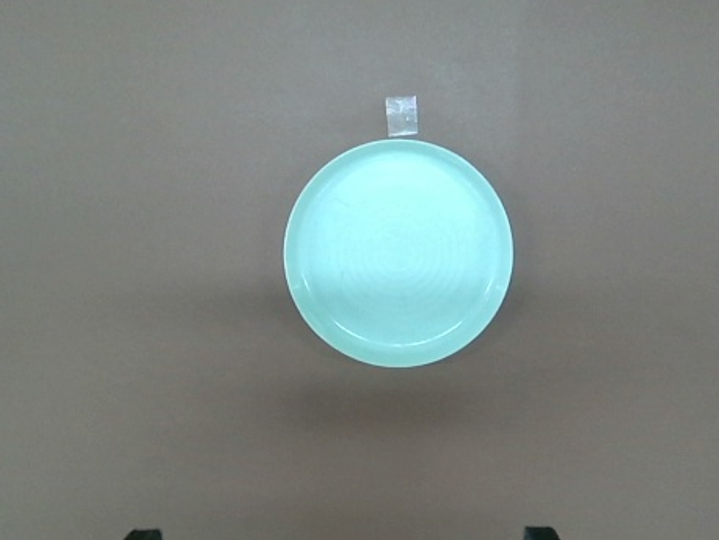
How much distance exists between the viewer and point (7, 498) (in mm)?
556

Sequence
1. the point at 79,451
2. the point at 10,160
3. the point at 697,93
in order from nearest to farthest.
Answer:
1. the point at 697,93
2. the point at 10,160
3. the point at 79,451

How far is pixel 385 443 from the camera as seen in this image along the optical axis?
1.738ft

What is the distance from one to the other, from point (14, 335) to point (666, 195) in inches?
22.16

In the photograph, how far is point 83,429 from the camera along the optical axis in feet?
1.78

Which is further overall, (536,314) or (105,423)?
(105,423)

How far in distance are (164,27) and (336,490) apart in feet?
1.35

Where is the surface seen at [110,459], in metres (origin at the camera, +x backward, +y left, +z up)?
(-0.545, 0.225, -0.171)

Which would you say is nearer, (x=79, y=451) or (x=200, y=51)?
(x=200, y=51)

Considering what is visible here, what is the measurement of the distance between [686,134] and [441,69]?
0.20 metres

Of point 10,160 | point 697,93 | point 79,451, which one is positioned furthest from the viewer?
point 79,451

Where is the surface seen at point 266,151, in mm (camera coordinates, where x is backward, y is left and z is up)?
(-502, 75, 95)

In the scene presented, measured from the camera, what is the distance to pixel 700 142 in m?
0.48

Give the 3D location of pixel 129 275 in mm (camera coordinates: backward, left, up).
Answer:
(-521, 194, -5)

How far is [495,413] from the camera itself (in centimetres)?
52.1

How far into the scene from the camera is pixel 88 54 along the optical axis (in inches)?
19.61

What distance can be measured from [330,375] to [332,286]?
7.9 centimetres

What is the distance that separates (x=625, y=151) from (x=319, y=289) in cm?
27.2

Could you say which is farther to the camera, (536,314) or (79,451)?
(79,451)

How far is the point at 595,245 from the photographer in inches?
19.55

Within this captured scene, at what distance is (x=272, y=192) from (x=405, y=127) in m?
0.12

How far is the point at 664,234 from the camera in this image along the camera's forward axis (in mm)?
492

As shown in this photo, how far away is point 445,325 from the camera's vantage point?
1.675 feet
